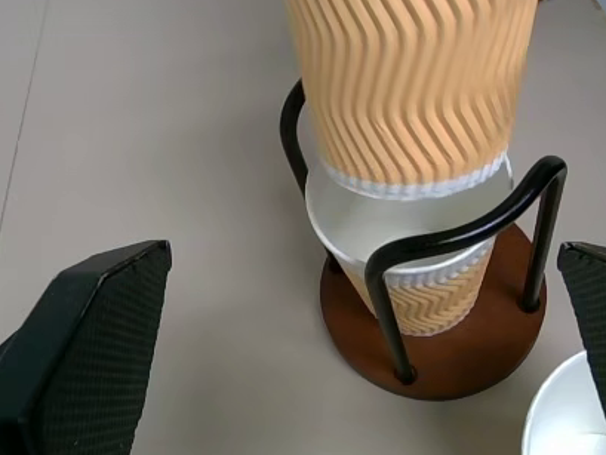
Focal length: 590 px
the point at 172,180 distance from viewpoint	35 centimeters
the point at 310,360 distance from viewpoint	28 centimeters
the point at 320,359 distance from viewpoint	28 centimeters
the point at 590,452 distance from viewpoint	23 centimeters
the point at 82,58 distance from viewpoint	43 centimeters
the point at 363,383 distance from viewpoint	27 centimeters
